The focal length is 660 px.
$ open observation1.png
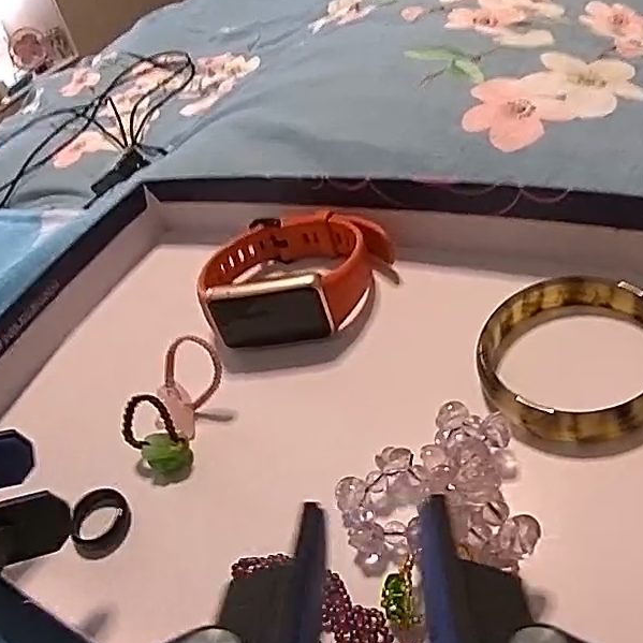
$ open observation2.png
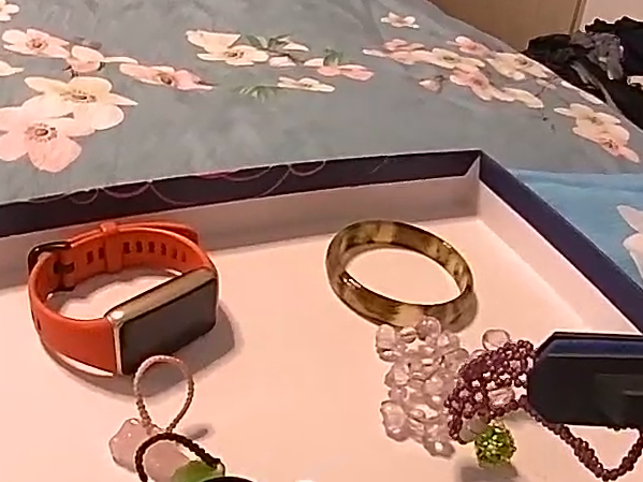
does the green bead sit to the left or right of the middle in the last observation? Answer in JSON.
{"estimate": "right"}
